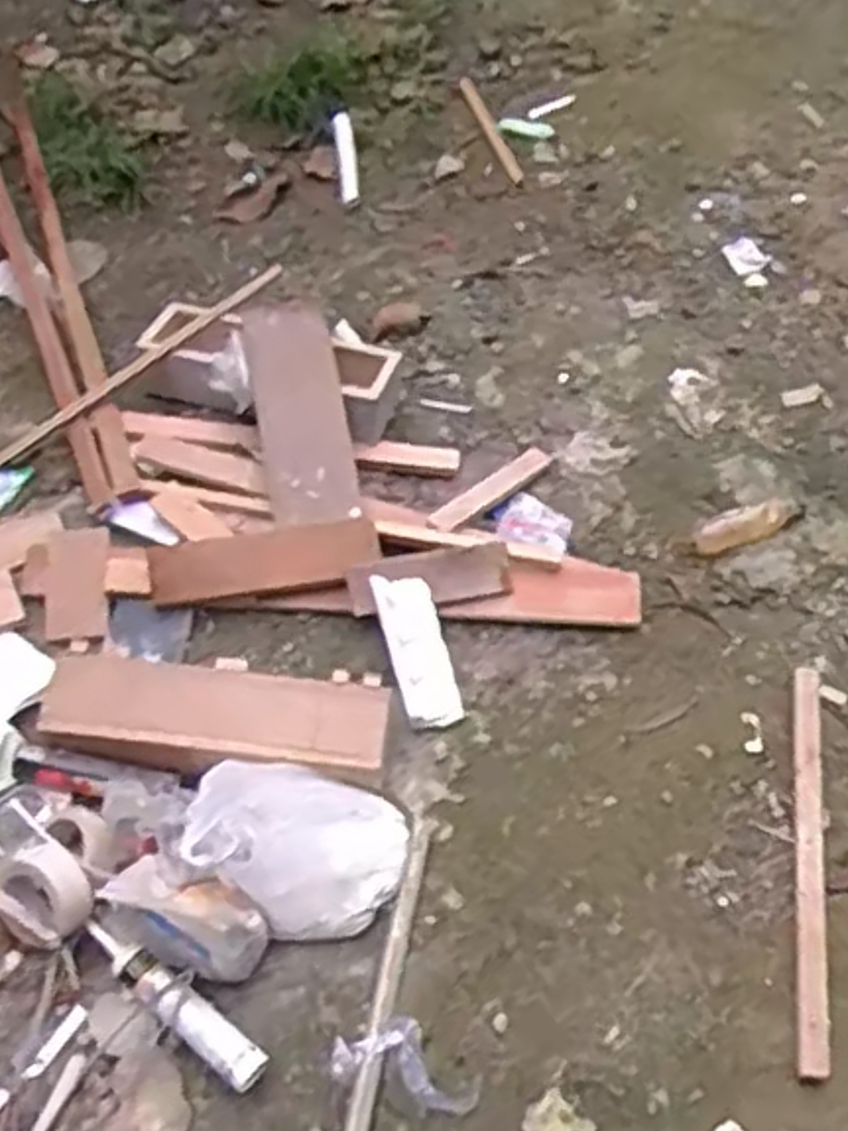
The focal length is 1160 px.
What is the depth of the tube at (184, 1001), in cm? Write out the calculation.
Edge pixels: (87, 923), (259, 1082)
Physical size ≈ 28.1 cm
Apparent size = √((259 − 87)² + (1082 − 923)²) = 234 px
Depth = focal length × physical size ÷ apparent size = 1160 × 28.1 ÷ 234 = 139.3 cm
